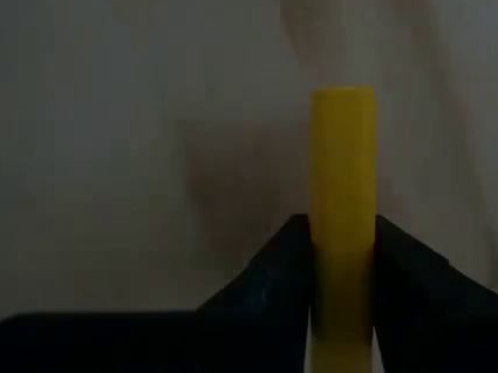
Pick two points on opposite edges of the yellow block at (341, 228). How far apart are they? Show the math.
True span ≈ 1.4 cm
Opposite edges: (310, 228), (375, 230)
Span in pixels = √((375 - 310)² + (230 - 228)²) = 65 px
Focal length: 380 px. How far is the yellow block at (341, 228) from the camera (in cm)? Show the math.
Distance = focal length × true span / span in pixels = 380 × 1.4 / 65 = 8.2 cm
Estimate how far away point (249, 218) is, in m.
0.118
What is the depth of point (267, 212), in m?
0.119
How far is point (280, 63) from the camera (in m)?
0.117
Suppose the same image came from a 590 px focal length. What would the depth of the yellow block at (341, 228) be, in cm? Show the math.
Distance = focal length × true span / span in pixels = 590 × 1.4 / 65 = 12.7 cm
